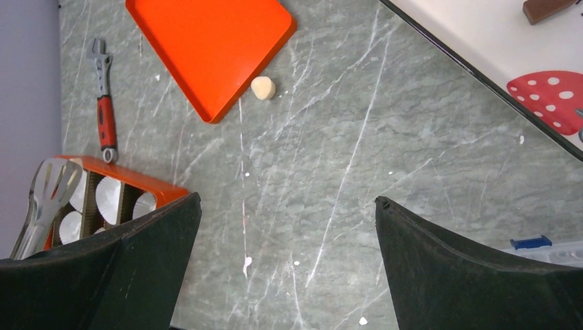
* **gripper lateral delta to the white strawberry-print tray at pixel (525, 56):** Right by 0.226 metres
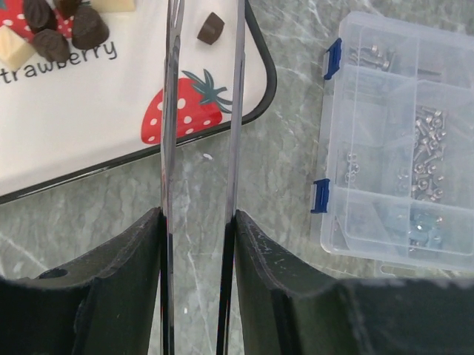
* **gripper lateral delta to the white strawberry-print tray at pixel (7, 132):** Left by 0.163 metres
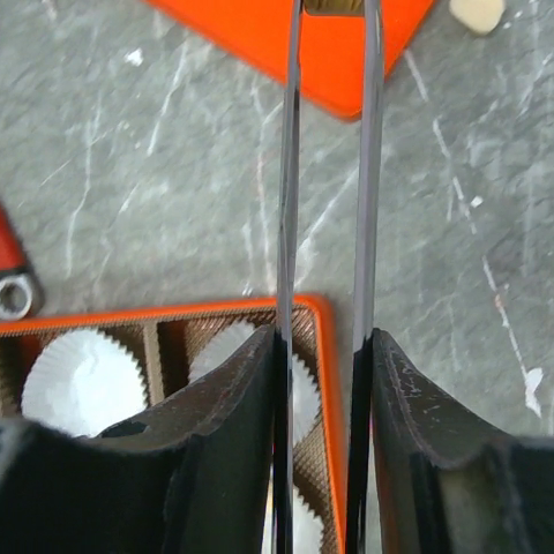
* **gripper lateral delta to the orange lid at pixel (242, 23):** Left by 0.070 metres
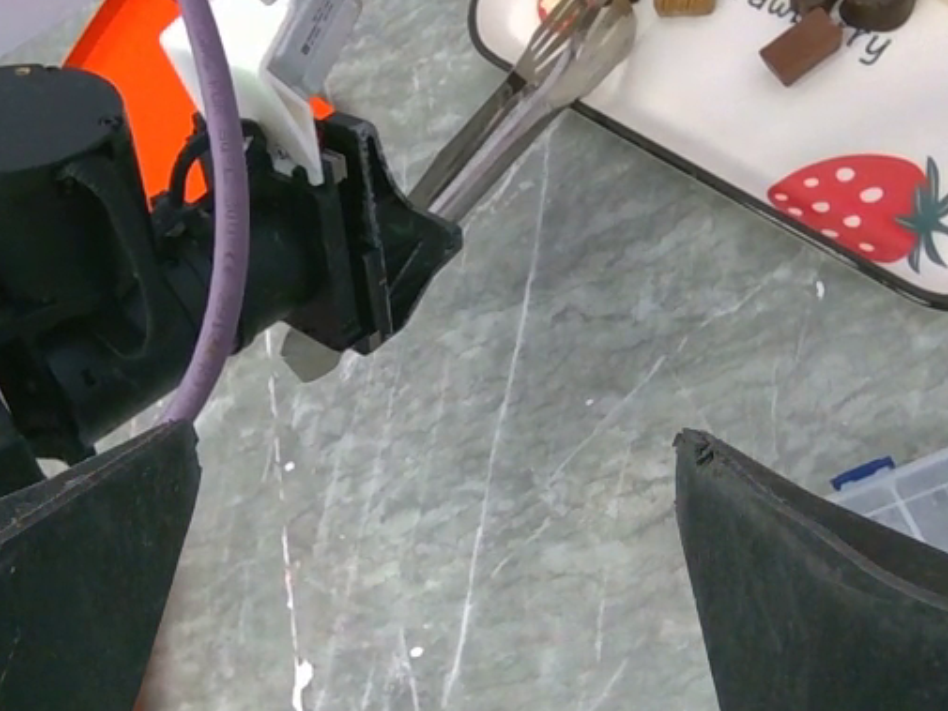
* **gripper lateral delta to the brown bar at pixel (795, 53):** Right by 0.175 metres
